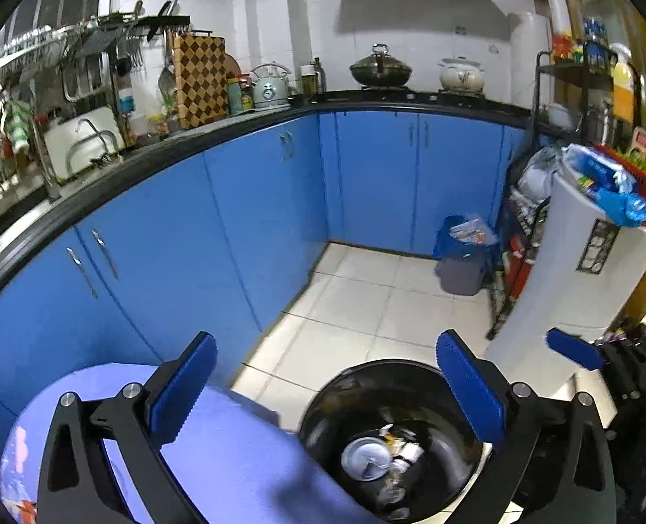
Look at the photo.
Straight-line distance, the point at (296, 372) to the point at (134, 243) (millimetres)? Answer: 679
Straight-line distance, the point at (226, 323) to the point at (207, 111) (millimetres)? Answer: 897
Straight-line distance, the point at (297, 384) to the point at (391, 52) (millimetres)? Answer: 1748
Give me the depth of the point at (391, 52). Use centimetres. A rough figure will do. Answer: 117
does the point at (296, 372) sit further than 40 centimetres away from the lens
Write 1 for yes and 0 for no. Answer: 1
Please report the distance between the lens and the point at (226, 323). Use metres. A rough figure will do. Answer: 0.79
